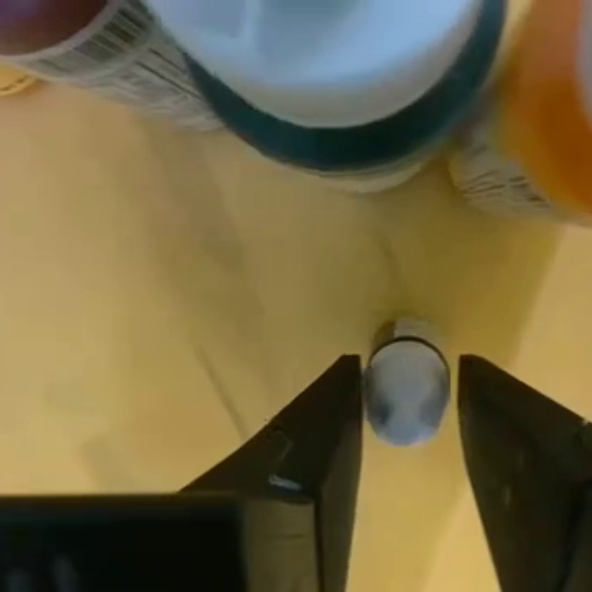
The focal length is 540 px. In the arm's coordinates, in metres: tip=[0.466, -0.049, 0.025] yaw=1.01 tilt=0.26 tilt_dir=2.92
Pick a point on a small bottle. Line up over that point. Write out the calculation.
Small bottle: pixel (407, 382)
Where the gripper would land: (419, 383)
Gap right in the picture ≈ -0.002 m
Gap up in the picture ≈ 0.003 m
Picture right, in the arm's axes = (cos(yaw), sin(yaw)) = (cos(1.01), sin(1.01)) = (0.532, 0.847)
Picture up, in the arm's axes = (-sin(yaw), cos(yaw)) = (-0.847, 0.532)
Move = gap right × picture right + gap up × picture up = -0.002 × (0.532, 0.847) + 0.003 × (-0.847, 0.532) = (-0.004, 0.000) m
New position = tip + move = (0.466, -0.049) + (-0.004, 0.000) = (0.462, -0.049) m
Length of the move = √((-0.004)² + 0.000²) = 0.004 m
Lined up already (within 0.02 m)? 0.004 < 0.02, so yes
